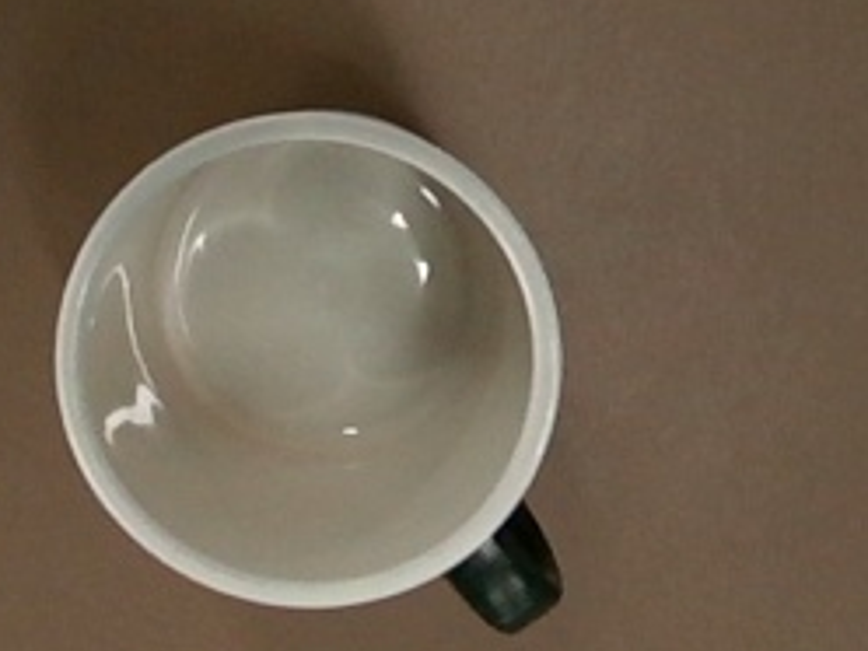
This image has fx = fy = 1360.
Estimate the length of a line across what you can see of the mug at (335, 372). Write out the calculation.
Actual span ≈ 9.6 cm
Opposite edges: (57, 372), (561, 372)
Apparent span = 561 − 57 = 504 px
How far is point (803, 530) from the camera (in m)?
0.346
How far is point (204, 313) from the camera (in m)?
0.335
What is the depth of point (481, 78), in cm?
33.1
